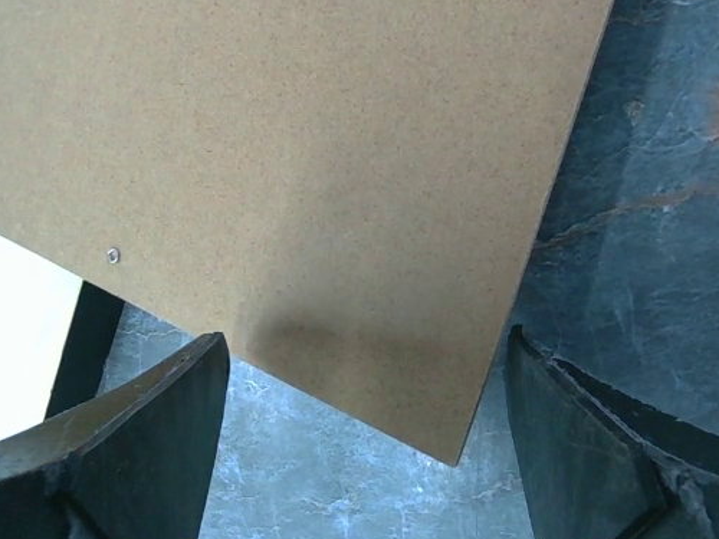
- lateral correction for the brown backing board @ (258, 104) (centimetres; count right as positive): -2.7
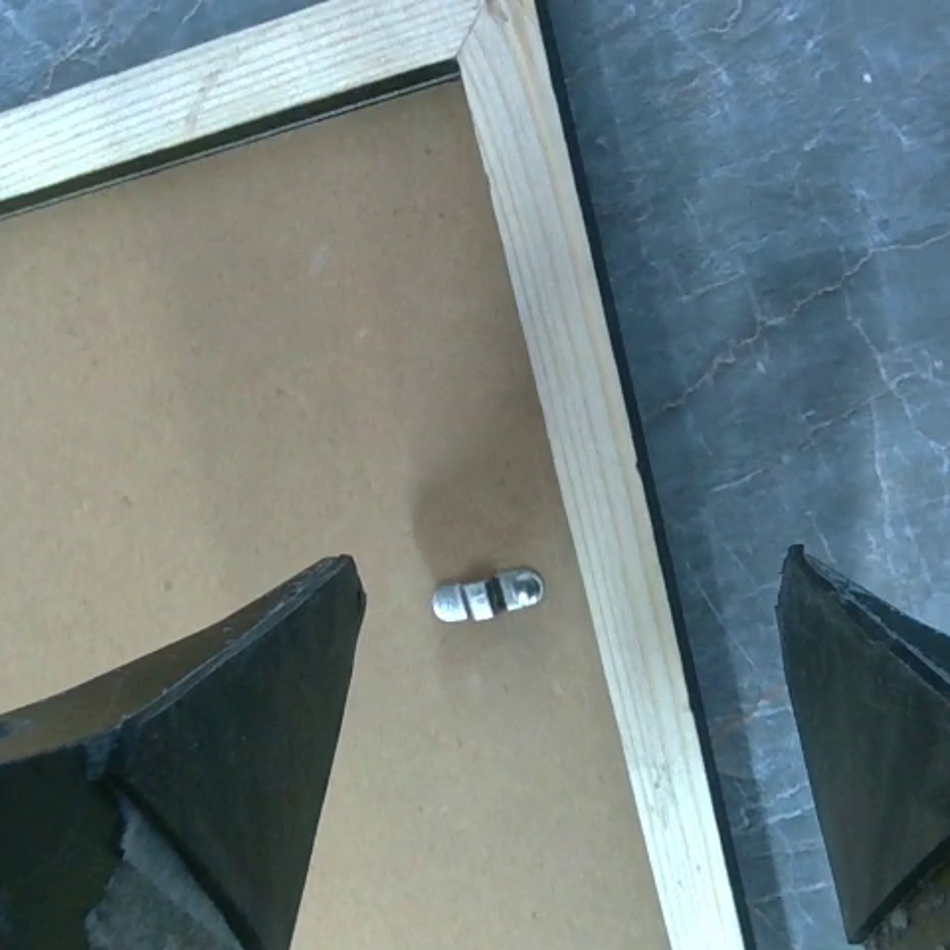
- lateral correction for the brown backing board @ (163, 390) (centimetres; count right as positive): -8.9
